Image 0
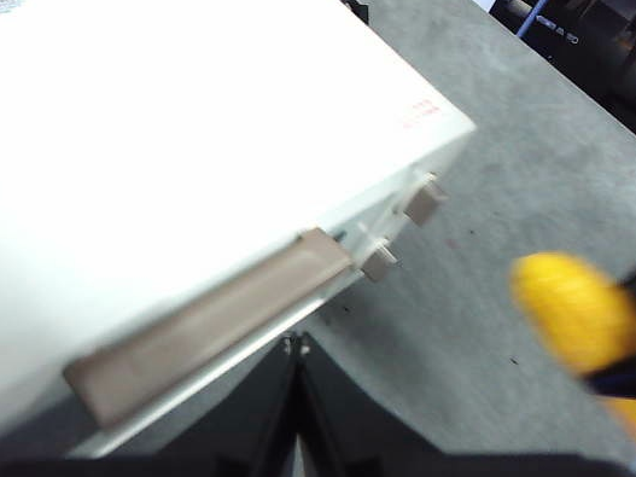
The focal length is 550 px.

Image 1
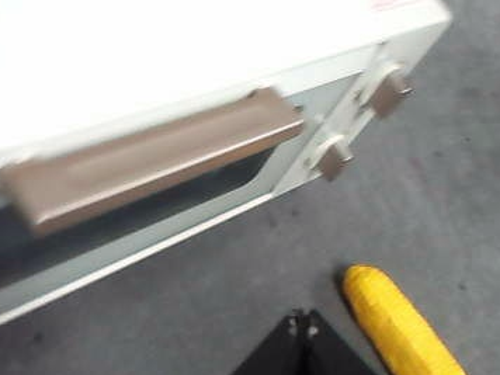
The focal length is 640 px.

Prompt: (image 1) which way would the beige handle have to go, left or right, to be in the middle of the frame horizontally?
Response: Right

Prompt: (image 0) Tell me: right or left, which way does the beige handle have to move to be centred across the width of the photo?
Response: Right

